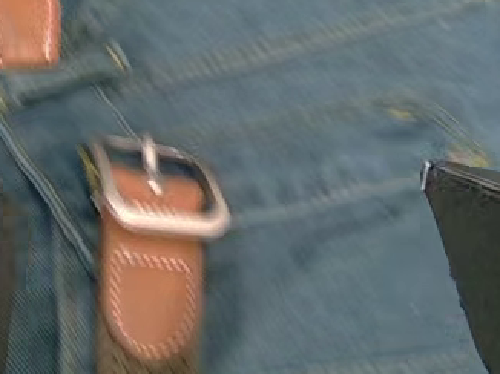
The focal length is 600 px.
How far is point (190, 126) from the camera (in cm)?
22.4
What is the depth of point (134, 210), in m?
0.181
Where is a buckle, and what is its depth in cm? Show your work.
Location: (207, 224)
Opposite edges: (98, 180), (222, 192)
Span in pixels = √((222 − 98)² + (192 − 180)²) = 125 px
Actual span ≈ 4.1 cm
Depth = focal length × actual span / span in pixels = 600 × 4.1 / 125 = 19.7 cm
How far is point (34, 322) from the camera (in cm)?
17.7
